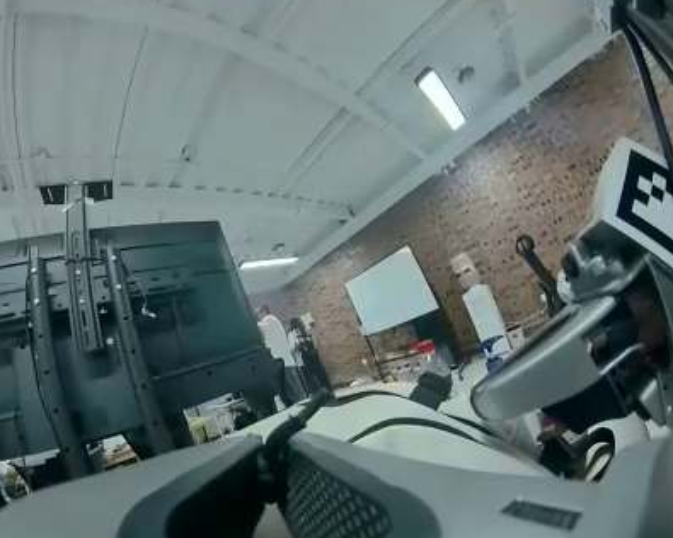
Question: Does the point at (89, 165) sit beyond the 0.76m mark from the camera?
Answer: Yes.

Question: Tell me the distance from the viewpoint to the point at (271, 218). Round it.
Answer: 3.8m.

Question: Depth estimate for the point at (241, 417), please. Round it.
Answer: 2.4m.

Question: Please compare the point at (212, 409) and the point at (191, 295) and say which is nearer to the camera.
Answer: The point at (191, 295).

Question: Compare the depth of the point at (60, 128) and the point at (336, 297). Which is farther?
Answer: The point at (336, 297).

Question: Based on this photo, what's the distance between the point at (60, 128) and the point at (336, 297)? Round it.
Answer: 4.6m.

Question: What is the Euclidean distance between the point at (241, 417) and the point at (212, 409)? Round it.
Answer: 0.5m.

